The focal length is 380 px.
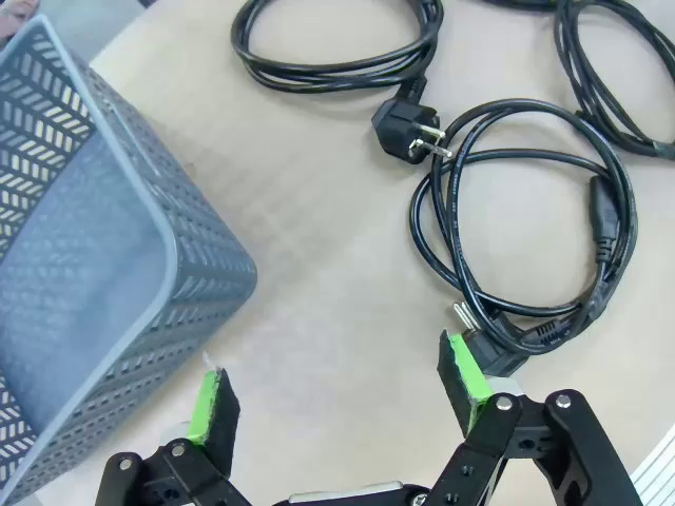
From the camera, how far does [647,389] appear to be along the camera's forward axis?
213mm

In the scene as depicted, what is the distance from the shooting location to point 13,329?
263 millimetres

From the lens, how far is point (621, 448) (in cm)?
21.1

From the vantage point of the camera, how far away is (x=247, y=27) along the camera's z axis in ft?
0.84

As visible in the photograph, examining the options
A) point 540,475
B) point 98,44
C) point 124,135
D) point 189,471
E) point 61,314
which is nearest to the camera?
point 189,471

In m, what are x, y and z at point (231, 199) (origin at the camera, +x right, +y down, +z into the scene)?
(-0.073, -0.040, 0.253)

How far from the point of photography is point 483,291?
0.744 feet

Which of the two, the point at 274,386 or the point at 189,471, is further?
the point at 274,386

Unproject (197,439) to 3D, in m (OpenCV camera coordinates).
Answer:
(-0.044, 0.056, 0.105)

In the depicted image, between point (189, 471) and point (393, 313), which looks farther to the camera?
point (393, 313)

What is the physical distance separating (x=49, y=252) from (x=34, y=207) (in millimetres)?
51

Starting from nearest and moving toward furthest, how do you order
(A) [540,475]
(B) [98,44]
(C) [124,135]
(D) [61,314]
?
(C) [124,135] < (A) [540,475] < (D) [61,314] < (B) [98,44]

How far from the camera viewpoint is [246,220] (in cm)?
25.1

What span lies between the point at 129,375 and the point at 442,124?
24.0cm

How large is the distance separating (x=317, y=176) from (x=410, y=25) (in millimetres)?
141

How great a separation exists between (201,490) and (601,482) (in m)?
0.10

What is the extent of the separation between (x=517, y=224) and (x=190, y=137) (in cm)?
23.9

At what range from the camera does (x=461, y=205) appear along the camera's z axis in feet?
0.78

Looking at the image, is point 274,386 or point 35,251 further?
point 35,251

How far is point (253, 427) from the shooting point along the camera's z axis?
0.786 feet

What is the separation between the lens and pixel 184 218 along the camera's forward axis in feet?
0.50

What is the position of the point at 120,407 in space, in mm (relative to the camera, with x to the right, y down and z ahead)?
(-132, 90, 194)

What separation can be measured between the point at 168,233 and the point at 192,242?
0.03 meters
